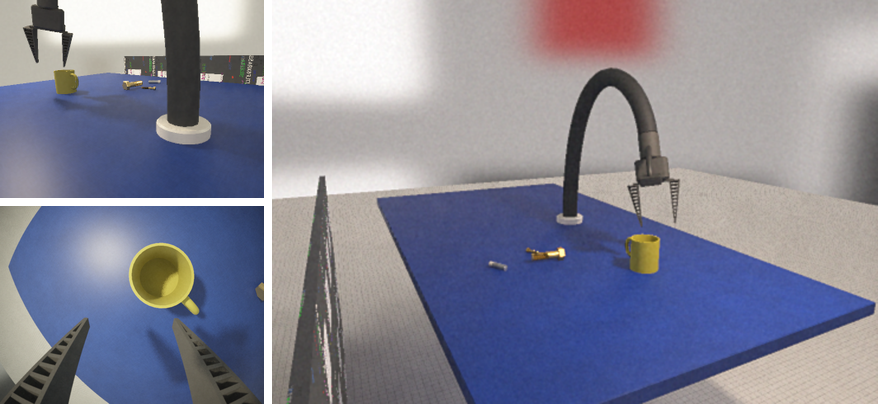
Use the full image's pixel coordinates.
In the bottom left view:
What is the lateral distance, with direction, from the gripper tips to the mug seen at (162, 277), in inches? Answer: right by 2.0
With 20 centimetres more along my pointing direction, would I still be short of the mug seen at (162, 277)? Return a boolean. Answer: false
